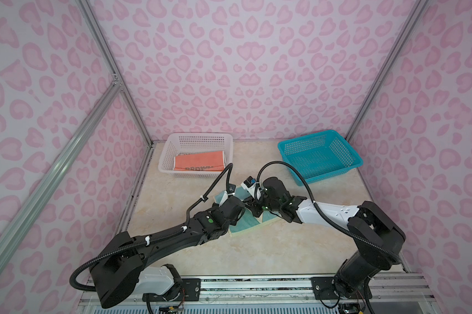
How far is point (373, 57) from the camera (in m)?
0.898
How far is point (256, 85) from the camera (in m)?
1.001
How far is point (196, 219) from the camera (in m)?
0.584
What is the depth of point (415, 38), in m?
0.792
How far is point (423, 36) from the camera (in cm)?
76.0
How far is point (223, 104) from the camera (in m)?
1.082
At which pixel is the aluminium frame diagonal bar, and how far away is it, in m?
(115, 86), 0.908 m
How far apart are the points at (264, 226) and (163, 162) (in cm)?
56.7
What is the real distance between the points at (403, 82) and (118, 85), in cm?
121.2
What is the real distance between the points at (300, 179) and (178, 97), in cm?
72.8
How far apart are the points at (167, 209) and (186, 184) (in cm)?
15.0
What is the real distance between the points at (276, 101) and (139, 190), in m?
0.832
